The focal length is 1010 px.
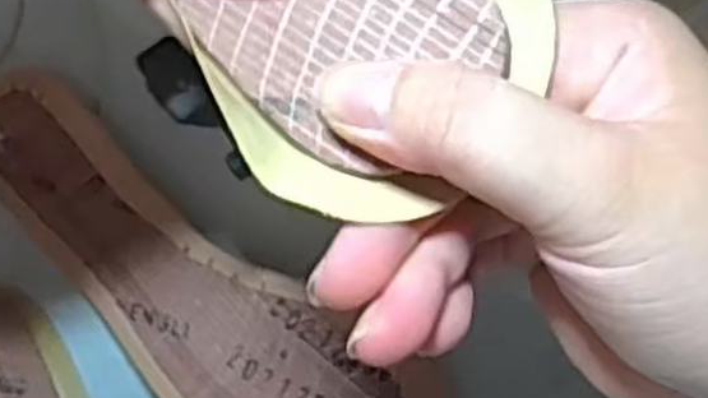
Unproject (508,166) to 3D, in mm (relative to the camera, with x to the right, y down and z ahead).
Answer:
(29, -6, 187)

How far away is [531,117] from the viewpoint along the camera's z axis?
190 mm

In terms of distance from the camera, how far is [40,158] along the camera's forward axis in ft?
1.31

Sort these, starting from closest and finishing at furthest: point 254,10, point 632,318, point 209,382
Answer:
1. point 632,318
2. point 254,10
3. point 209,382

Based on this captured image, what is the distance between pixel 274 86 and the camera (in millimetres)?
212

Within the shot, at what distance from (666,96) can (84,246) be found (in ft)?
0.87

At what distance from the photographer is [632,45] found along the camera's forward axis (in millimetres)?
206

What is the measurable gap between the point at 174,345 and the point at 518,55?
22.3cm

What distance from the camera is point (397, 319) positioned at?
0.21 m

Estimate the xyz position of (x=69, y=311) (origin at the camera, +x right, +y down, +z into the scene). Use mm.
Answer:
(-114, 45, 414)

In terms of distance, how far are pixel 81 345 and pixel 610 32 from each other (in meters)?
0.28

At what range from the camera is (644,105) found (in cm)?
20.2

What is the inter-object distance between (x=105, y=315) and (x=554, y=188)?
259mm

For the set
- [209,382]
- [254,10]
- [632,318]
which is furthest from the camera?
[209,382]

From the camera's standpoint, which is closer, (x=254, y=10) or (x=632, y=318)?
(x=632, y=318)

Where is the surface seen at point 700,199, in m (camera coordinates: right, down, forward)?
(0.066, 0.000, 0.189)

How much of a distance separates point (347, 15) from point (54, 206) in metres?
0.23

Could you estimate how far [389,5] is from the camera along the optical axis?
20.8 cm

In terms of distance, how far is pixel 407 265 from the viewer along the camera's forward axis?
0.21m

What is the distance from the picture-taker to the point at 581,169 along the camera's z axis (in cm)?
18.8

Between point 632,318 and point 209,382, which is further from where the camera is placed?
point 209,382

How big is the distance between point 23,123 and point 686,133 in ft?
0.93
